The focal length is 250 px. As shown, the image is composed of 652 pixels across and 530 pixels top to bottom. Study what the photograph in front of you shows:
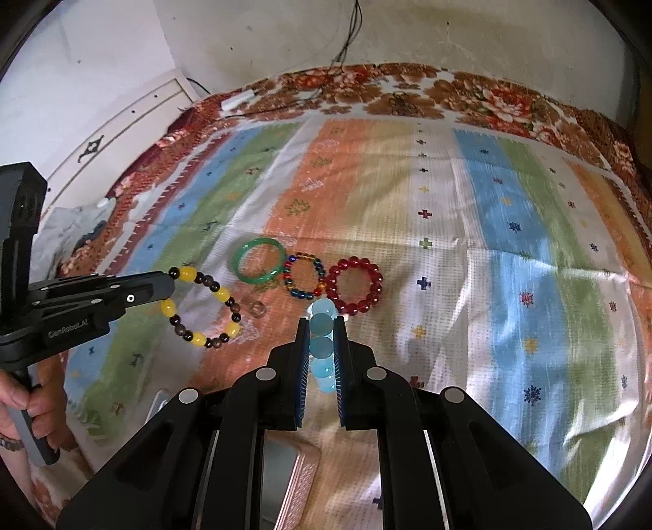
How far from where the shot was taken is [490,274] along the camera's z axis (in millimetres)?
252

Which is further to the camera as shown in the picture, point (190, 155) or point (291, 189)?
point (190, 155)

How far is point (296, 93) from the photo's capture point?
73.1 cm

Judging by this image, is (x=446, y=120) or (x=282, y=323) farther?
(x=446, y=120)

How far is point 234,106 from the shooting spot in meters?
0.792

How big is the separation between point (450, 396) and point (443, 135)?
57.3 cm

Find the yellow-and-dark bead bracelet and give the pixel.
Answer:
(204, 310)

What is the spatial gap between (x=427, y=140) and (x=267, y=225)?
0.378 meters

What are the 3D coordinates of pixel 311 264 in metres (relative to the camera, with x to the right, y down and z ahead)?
(-0.017, -0.004, 0.313)

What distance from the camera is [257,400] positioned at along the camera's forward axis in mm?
66

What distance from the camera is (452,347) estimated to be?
21.7 centimetres

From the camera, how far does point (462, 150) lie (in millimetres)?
418

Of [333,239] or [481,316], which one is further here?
[333,239]

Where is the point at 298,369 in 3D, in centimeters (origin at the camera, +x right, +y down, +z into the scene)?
(-0.9, 3.6, 8.2)

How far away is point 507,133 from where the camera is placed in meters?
0.461

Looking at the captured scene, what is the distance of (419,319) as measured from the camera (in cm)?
24.4

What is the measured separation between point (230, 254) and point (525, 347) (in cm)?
40.0

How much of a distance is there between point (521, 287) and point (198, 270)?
1.437ft
